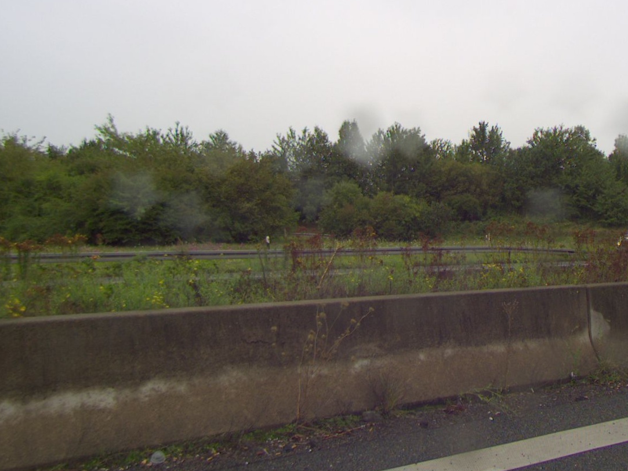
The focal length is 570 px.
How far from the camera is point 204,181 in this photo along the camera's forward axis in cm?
3619

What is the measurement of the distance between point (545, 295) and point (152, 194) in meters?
30.7

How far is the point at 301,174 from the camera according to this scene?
68770 millimetres

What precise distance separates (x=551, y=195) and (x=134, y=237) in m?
44.2

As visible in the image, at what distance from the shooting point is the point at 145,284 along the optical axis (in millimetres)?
4353

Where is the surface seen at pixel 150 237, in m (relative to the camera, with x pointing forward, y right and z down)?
(35.14, -9.50, 0.09)

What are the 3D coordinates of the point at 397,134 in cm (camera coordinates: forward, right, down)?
(6266, 937, -1080)

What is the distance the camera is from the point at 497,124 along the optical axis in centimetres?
7020

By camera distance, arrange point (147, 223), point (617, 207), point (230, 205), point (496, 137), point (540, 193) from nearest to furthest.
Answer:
point (147, 223), point (230, 205), point (617, 207), point (540, 193), point (496, 137)

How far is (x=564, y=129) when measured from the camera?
6144cm

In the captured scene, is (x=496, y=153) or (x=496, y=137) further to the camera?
(x=496, y=137)

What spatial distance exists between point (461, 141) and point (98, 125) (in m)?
42.1

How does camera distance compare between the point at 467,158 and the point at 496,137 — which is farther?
the point at 496,137

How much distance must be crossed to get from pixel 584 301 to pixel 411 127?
65556mm

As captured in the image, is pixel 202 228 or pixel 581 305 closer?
pixel 581 305

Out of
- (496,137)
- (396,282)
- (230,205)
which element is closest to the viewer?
(396,282)

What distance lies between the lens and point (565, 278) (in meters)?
6.01

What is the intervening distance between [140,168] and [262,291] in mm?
31369

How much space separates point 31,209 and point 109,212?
696cm

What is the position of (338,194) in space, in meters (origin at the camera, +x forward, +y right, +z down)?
(42.39, 1.89, -2.91)

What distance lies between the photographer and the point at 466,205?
59.9 meters

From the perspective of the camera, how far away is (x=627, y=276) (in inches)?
226

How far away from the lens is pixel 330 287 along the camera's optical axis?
15.8ft
